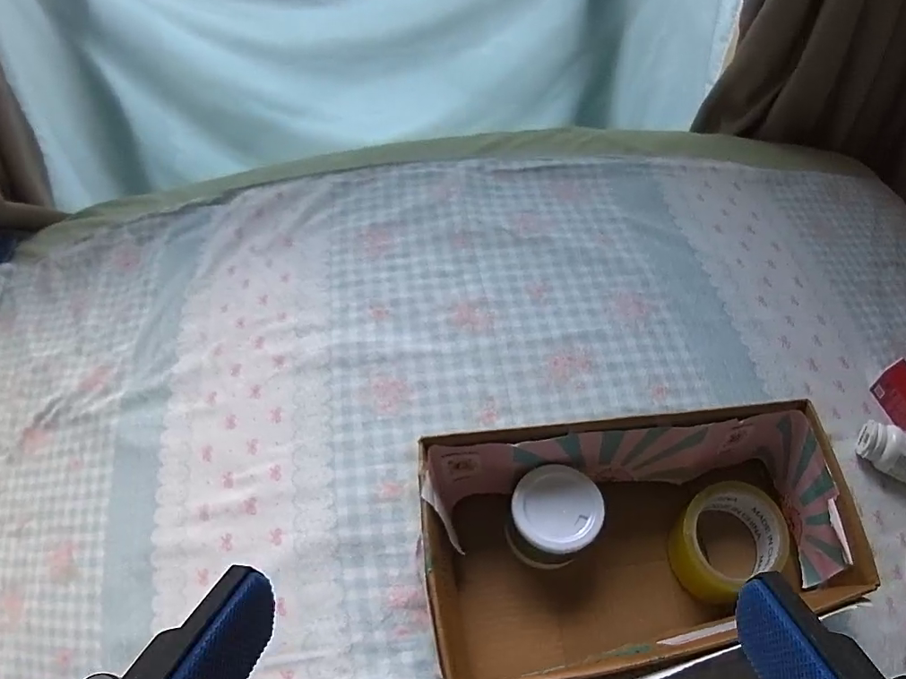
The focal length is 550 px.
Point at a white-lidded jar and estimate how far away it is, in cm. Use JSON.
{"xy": [557, 507], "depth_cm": 39.1}
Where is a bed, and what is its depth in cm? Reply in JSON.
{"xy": [418, 317], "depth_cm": 53.9}
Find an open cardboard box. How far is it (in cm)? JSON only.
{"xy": [490, 657], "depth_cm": 37.9}
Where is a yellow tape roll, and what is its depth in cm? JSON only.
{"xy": [728, 541], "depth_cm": 43.5}
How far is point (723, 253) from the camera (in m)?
0.606
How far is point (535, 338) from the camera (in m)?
0.529
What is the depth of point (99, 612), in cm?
36.7
